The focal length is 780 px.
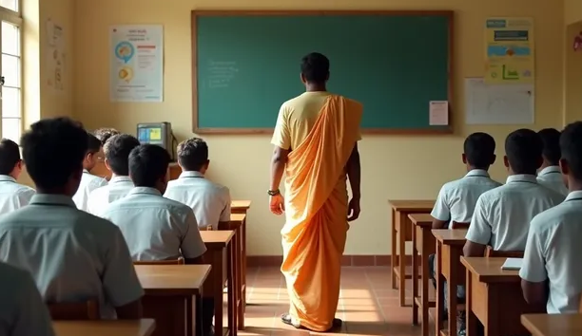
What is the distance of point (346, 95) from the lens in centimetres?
682

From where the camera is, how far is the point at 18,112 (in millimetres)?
5817

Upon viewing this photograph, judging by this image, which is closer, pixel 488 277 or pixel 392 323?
pixel 488 277

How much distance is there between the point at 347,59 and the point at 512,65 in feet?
4.74

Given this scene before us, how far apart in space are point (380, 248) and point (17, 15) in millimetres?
3547

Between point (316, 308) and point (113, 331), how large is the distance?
9.54 ft

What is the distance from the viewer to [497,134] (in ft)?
22.5

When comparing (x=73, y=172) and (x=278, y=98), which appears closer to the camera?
(x=73, y=172)

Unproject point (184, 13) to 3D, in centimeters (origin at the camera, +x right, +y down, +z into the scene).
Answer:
(-93, -134, 683)

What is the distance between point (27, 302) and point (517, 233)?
225cm

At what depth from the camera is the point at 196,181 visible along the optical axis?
4414mm

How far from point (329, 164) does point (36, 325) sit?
3.15m

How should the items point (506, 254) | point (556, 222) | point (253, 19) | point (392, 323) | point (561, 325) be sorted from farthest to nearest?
point (253, 19), point (392, 323), point (506, 254), point (556, 222), point (561, 325)

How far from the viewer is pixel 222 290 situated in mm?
3594

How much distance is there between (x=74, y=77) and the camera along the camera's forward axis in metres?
6.85

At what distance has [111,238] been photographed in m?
2.19

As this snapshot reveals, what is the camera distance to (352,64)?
6.78 meters

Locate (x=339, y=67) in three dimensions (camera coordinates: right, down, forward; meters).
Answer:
(0.42, -0.87, 6.79)

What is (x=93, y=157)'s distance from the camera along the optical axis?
4648 mm

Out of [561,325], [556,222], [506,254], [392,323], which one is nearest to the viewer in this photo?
[561,325]

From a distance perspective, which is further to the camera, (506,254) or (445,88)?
(445,88)

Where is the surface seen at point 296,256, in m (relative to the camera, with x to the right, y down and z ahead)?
(0.03, 0.54, 4.78)

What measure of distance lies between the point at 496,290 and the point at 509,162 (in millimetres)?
839
